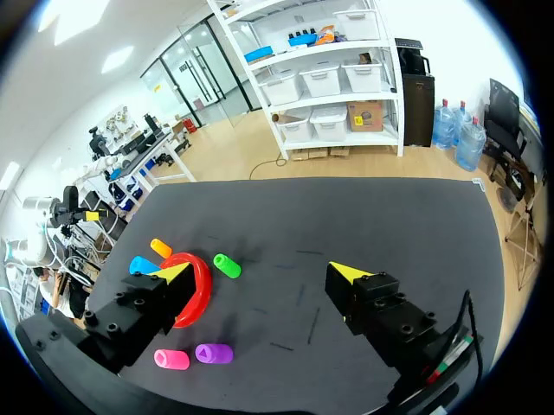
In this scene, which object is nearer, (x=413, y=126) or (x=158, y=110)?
(x=413, y=126)

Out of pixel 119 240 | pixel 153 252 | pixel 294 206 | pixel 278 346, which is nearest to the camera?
pixel 278 346

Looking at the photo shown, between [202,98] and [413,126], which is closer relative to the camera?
[413,126]

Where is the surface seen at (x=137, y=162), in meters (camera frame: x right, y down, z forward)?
(-1.230, -0.380, 1.400)

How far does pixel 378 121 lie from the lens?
119.7 centimetres

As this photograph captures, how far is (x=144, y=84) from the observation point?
339.0 cm

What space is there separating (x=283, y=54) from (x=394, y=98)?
851 millimetres

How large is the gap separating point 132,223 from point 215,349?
0.670m

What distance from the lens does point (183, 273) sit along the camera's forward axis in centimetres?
9.2

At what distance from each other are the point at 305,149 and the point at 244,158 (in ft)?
2.563

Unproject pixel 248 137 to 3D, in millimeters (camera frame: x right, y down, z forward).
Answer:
(-250, -917, 2502)

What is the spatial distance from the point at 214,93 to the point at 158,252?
4.299 m

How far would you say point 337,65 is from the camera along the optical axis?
991 mm

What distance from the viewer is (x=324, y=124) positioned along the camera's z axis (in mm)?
1308

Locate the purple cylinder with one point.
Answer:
[214, 353]

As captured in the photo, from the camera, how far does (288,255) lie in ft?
0.993

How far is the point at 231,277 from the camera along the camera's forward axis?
311 mm

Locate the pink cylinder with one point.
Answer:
[171, 360]

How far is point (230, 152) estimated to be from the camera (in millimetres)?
2399
